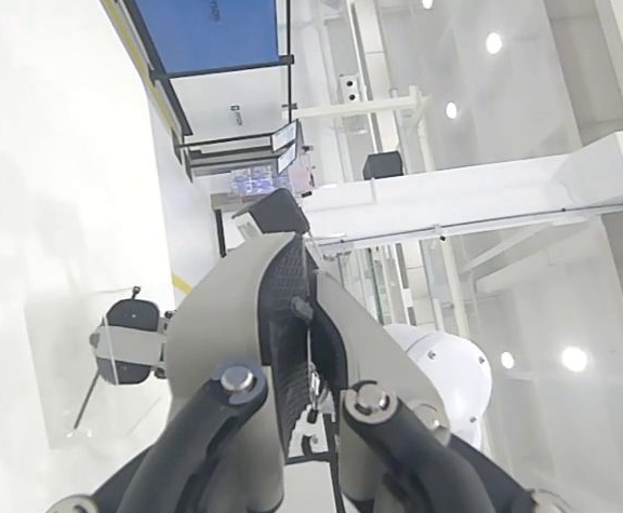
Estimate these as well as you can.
the spot at pixel [84, 86] depth - 0.46 m
closest between the spot at pixel [341, 158] and the spot at pixel [567, 122] - the spot at pixel [567, 122]
the spot at pixel [24, 270] distance from viewpoint - 0.30 m
measured distance the spot at pixel [621, 457] to the spot at pixel [379, 231] - 2.16 m
distance from the spot at pixel [567, 122] to the spot at pixel [84, 86] - 3.50 m
